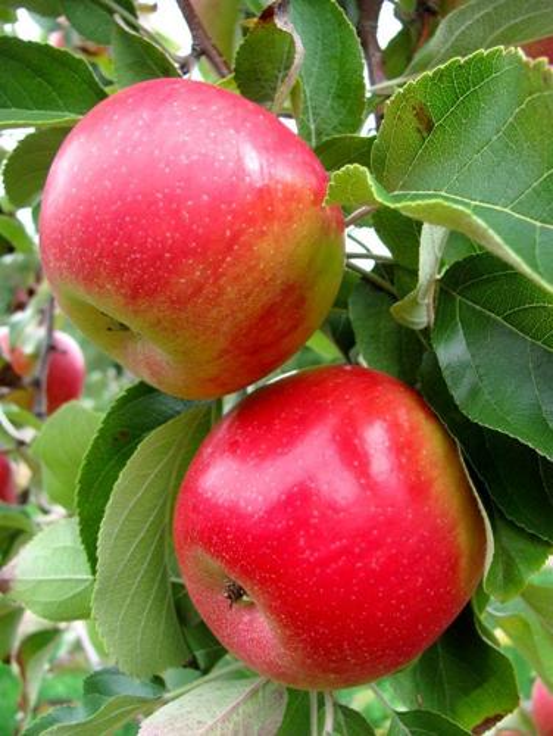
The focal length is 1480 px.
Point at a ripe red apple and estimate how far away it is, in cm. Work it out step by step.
Location: (330, 529)
Edges: (309, 688), (347, 367)
Apparent span = √((347 - 309)² + (688 - 367)²) = 323 px
Real span ≈ 7.7 cm
Distance from the camera = focal length × real span / apparent span = 1480 × 7.7 / 323 = 35.3 cm
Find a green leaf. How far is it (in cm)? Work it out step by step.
Location: (144, 549)
Edges: (127, 670), (171, 420)
Apparent span = √((171 - 127)² + (670 - 420)²) = 254 px
Real span ≈ 7.0 cm
Distance from the camera = focal length × real span / apparent span = 1480 × 7.0 / 254 = 40.8 cm
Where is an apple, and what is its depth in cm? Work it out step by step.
Location: (190, 236)
Edges: (102, 103), (275, 365)
Apparent span = √((275 - 102)² + (365 - 103)²) = 314 px
Real span ≈ 7.1 cm
Distance from the camera = focal length × real span / apparent span = 1480 × 7.1 / 314 = 33.5 cm
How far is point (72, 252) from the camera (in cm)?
33.5
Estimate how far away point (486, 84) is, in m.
0.324
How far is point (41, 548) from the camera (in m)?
0.474
